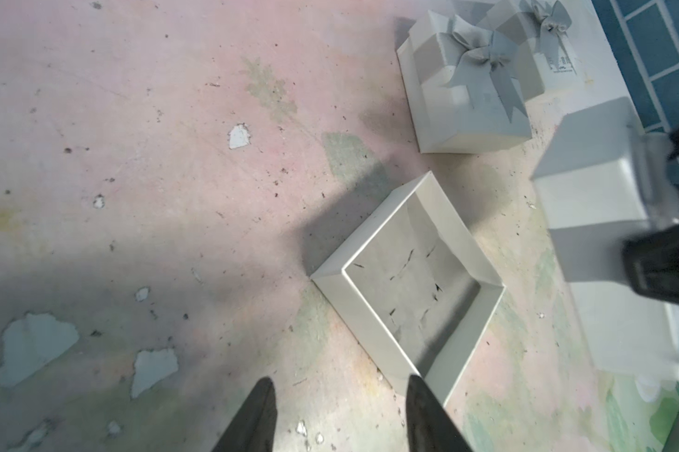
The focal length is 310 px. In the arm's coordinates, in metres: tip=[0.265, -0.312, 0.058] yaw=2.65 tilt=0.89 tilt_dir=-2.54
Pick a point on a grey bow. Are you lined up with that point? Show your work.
Grey bow: at (481, 72)
Where the gripper would land if it went straight down: (288, 360)
Error right in the image ≈ 0.097 m
Error up in the image ≈ 0.143 m
Image right, in the arm's axes = (cos(yaw), sin(yaw)) = (cos(2.65), sin(2.65)) = (-0.882, 0.472)
Image up, in the arm's axes = (-sin(yaw), cos(yaw)) = (-0.472, -0.882)
Move = error right · image right + error up · image up = 0.097 · (-0.882, 0.472) + 0.143 · (-0.472, -0.882) = (-0.153, -0.080) m
New position = tip + move = (0.265, -0.312) + (-0.153, -0.080) = (0.112, -0.392) m
Length of the move = √((-0.153)² + (-0.080)²) = 0.173 m
Lined up (within 0.02 m)? 0.173 ≥ 0.02, so no
